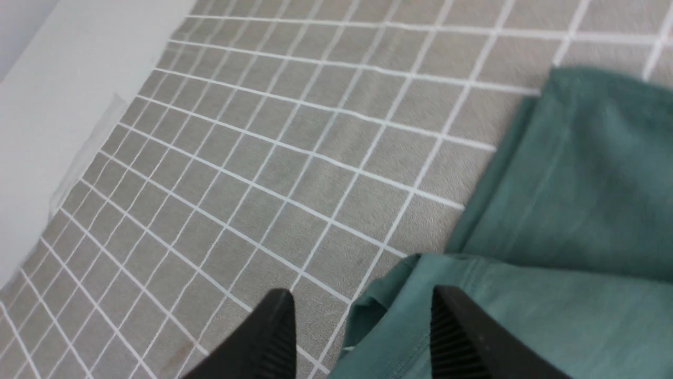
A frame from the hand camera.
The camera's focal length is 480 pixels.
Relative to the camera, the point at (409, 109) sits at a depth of 34.3cm.
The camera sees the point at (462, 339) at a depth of 9.1cm.
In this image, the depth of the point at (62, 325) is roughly 47.3cm.
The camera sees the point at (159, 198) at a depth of 48.0cm.
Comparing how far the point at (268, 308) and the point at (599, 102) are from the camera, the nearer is the point at (268, 308).
